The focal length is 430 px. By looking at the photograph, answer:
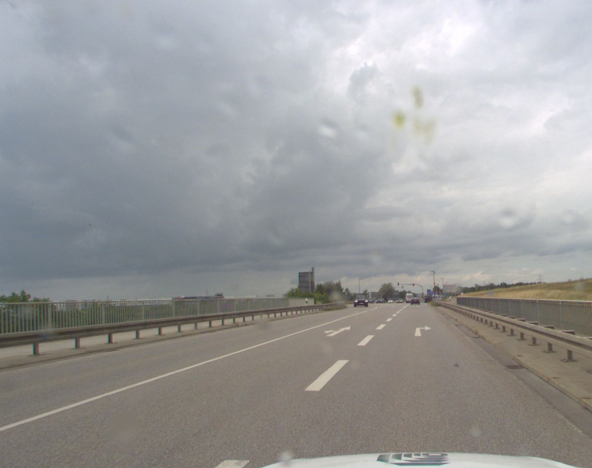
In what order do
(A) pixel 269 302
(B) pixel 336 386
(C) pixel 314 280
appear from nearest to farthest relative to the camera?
(B) pixel 336 386 → (A) pixel 269 302 → (C) pixel 314 280

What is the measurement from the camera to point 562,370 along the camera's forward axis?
665 centimetres

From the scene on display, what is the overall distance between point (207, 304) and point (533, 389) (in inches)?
918

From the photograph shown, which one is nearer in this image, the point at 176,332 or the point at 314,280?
the point at 176,332

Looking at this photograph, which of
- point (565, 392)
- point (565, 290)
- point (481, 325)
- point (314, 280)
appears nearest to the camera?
point (565, 392)

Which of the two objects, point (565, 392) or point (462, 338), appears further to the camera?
point (462, 338)

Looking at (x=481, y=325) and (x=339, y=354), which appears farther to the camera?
(x=481, y=325)

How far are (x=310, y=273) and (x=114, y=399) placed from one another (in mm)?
56499

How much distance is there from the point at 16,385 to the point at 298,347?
6427 mm

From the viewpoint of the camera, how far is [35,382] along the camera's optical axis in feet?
30.7

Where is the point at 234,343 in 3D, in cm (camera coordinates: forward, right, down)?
(1520, -194, 364)

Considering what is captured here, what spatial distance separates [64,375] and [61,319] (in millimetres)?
8113

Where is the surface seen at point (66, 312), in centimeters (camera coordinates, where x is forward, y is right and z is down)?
(1770, -778, 286)

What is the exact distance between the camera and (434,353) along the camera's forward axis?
10530 millimetres

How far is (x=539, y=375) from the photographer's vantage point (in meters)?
6.68

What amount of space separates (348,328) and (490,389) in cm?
1419

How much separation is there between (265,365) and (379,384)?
11.2ft

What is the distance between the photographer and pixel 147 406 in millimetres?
6668

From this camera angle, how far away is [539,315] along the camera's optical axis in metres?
12.2

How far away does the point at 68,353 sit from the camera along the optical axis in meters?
13.9

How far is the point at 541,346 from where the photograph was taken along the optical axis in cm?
972

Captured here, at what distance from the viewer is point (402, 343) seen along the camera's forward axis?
12953mm

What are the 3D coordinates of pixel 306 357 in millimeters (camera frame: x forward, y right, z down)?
(10785, 289, 3035)
